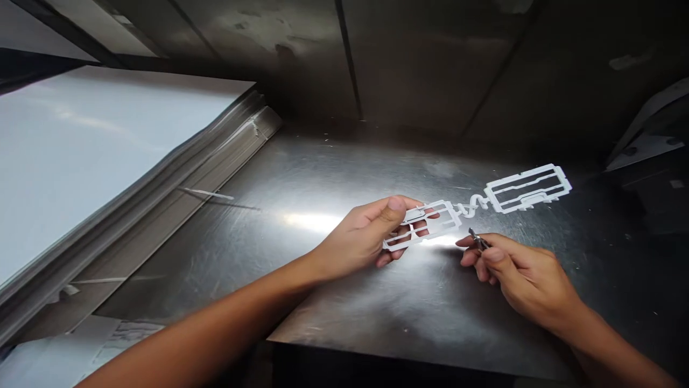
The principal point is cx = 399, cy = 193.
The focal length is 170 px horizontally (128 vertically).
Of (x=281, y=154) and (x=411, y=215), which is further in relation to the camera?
(x=281, y=154)

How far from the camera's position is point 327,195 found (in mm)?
311

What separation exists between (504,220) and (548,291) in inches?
7.04

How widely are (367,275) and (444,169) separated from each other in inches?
11.48

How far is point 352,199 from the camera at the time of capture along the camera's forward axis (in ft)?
1.014

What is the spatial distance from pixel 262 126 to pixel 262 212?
0.240 m

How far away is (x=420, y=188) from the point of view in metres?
0.332

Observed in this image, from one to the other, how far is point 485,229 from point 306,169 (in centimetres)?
37.0

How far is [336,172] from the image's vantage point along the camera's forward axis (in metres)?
0.340

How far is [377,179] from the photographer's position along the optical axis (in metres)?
0.337

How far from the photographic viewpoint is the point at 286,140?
1.249 ft

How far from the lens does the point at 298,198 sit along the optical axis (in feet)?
1.002

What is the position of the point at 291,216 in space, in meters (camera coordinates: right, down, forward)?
(-0.182, 0.051, 0.287)

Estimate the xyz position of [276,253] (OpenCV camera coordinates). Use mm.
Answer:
(-185, 118, 256)

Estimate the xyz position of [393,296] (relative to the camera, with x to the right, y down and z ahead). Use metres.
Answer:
(-0.009, 0.185, 0.232)

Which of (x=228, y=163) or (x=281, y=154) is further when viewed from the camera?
(x=281, y=154)

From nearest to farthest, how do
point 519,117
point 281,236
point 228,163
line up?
point 281,236, point 228,163, point 519,117

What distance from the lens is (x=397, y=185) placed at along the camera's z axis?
0.333m

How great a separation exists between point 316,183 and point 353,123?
228 mm

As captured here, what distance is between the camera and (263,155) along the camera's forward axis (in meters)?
0.358

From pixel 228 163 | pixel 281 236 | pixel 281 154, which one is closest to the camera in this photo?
pixel 281 236

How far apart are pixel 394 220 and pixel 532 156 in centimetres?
42.8
